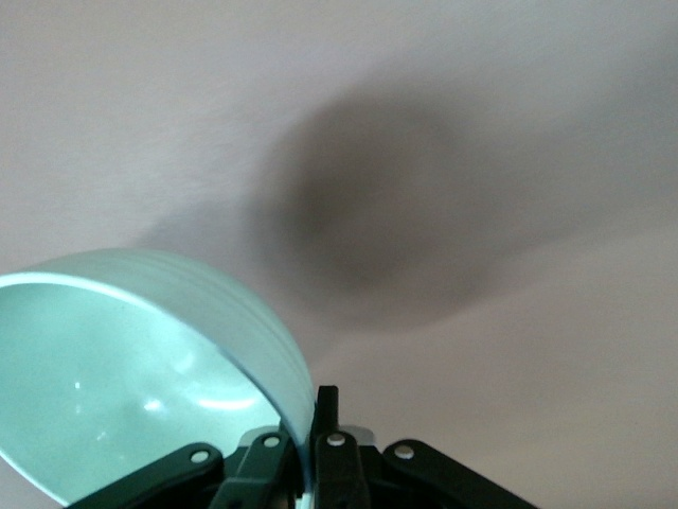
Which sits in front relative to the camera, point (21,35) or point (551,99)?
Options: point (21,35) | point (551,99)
point (551,99)

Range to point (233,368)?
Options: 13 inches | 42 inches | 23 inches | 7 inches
7 inches

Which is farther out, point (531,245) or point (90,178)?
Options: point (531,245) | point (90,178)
point (90,178)

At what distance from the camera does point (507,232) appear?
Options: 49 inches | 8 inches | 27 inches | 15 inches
8 inches

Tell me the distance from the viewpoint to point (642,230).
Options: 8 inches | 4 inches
8 inches

